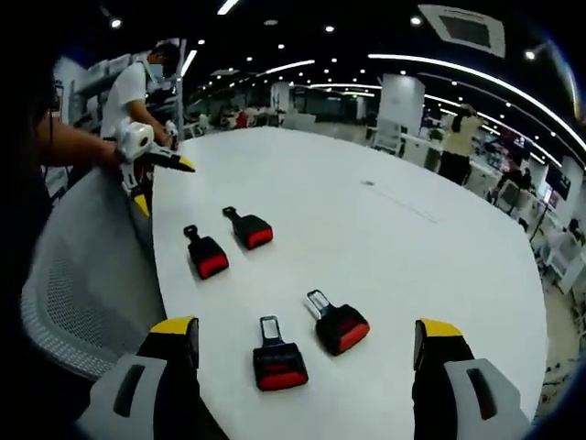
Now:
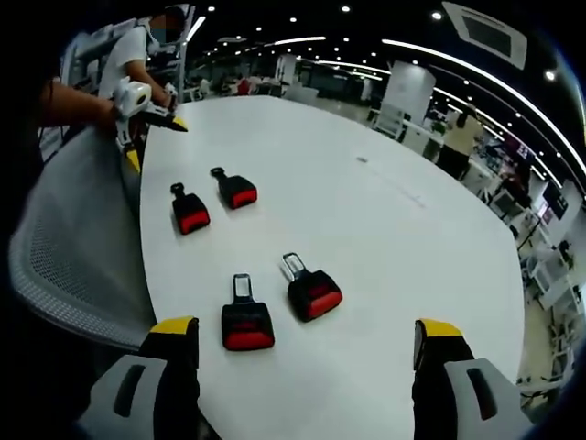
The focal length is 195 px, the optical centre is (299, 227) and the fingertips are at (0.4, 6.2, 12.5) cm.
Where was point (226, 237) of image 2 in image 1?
[247, 279]
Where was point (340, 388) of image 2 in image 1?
[372, 414]
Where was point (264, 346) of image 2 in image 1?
[297, 384]
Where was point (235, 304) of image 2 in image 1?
[265, 347]
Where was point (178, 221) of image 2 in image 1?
[195, 266]
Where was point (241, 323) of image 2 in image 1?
[273, 365]
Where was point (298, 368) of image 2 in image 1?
[333, 401]
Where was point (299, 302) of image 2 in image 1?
[329, 339]
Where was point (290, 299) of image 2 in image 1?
[319, 336]
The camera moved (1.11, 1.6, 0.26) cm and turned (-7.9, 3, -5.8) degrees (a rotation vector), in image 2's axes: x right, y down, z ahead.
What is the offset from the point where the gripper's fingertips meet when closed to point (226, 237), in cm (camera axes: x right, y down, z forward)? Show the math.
Same point in image 1: (247, 279)
Lens distortion: too large to triangulate
Estimated depth ≈ 27.6 cm
Right of the camera ≈ -10.8 cm
Down from the camera ≈ 1.5 cm
From the fingertips = (right, down, depth) − fingertips = (-10.8, 1.5, 27.6) − (0.4, 6.2, 12.5) = (-11.2, -4.7, 15.1) cm
Between the fingers? no
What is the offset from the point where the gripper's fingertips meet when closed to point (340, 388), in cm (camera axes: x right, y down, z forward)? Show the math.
Same point in image 1: (372, 414)
Lens distortion: too large to triangulate
Estimated depth ≈ 15.4 cm
Right of the camera ≈ 4.4 cm
Down from the camera ≈ 17.3 cm
From the fingertips = (right, down, depth) − fingertips = (4.4, 17.3, 15.4) − (0.4, 6.2, 12.5) = (4.0, 11.1, 2.9) cm
Between the fingers? no
